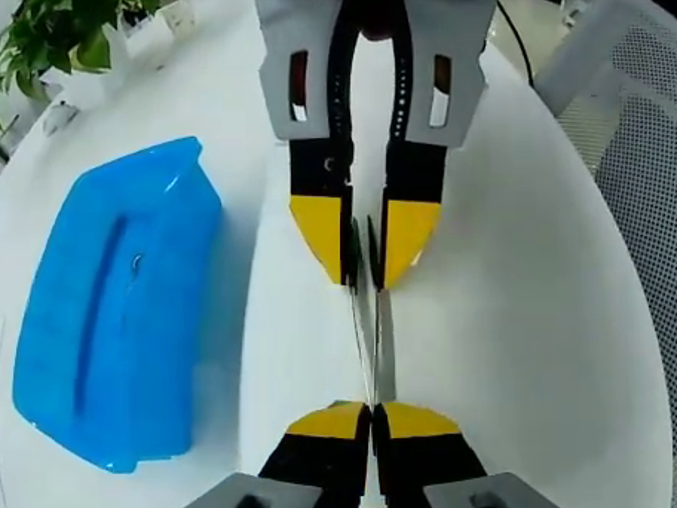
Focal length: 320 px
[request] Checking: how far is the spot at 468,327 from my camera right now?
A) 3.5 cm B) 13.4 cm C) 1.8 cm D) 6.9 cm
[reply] B
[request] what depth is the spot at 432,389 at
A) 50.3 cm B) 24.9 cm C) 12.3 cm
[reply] C
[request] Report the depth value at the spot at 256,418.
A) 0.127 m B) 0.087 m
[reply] A
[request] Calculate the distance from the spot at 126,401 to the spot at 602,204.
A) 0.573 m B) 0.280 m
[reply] B
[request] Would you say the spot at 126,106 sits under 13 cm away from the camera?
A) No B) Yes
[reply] A
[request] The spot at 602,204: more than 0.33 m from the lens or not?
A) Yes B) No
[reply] B
